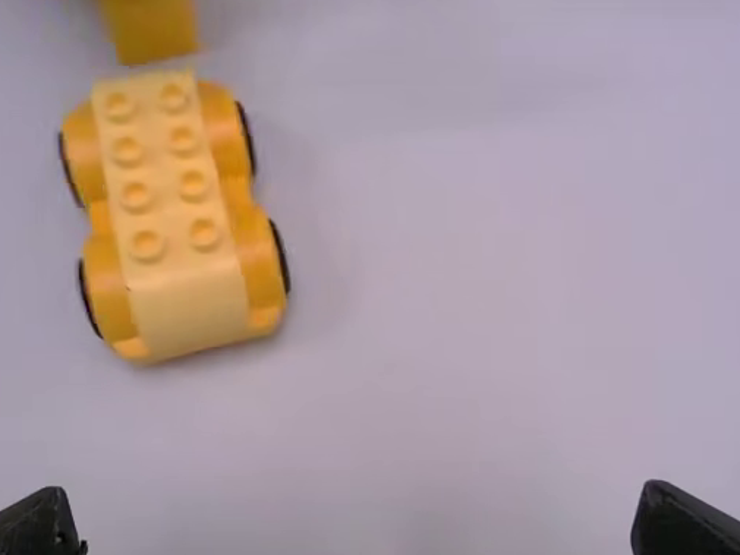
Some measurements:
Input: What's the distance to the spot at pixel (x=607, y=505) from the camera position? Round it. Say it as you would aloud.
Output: nineteen centimetres
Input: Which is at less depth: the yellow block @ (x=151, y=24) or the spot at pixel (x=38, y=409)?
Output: the spot at pixel (x=38, y=409)
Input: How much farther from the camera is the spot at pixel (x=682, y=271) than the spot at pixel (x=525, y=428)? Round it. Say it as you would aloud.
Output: three centimetres
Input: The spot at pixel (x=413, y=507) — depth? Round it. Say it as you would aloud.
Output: eighteen centimetres
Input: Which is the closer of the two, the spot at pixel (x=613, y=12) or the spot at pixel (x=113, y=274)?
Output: the spot at pixel (x=113, y=274)
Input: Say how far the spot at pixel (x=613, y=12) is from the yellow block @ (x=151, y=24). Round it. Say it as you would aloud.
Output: twenty-one centimetres
